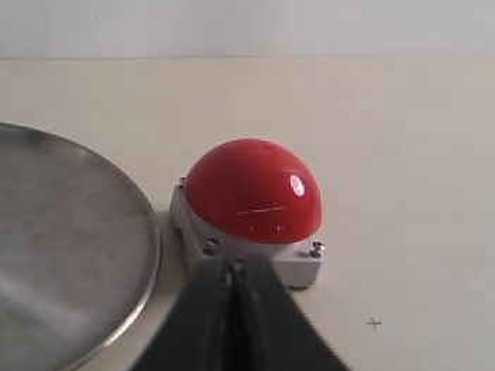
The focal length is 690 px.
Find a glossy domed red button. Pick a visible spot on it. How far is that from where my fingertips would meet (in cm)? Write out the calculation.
Where the fingertips would meet: at (232, 309), depth ≈ 12.0 cm
Glossy domed red button: at (251, 189), depth ≈ 43.8 cm
Forward = object depth - fingertip depth = 43.8 - 12.0 = 31.8 cm
Right of the fingertips ≈ 1.7 cm
Down from the fingertips ≈ 1.0 cm
Total distance = sqrt(forward^2 + right^2 + down^2) = sqrt(31.8^2 + 1.7^2 + 1.0^2) = 31.9 cm
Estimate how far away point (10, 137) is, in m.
0.51
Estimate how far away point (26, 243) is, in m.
0.43
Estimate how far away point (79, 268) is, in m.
0.42
